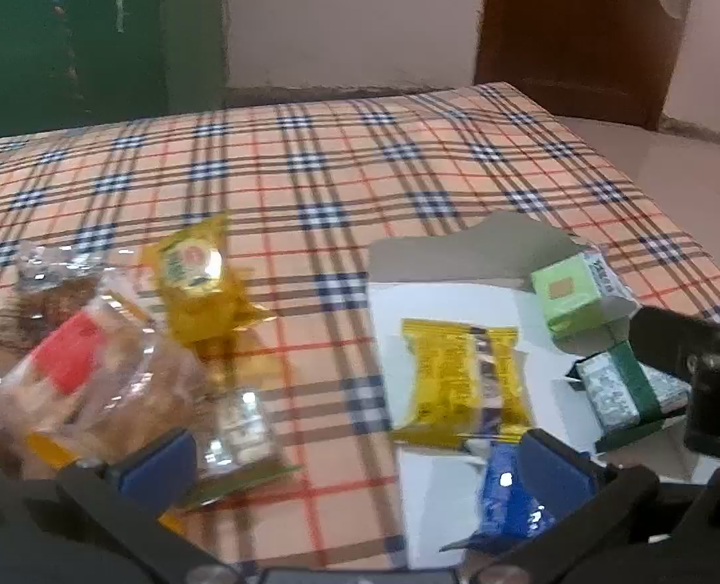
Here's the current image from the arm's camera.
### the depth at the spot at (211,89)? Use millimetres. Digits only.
1124

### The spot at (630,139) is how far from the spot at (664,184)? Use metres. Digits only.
0.333

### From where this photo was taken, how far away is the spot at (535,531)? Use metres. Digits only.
0.179

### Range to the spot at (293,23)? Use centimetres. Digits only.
137.1

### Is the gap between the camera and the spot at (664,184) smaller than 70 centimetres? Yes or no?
no

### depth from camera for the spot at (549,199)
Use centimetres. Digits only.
44.7

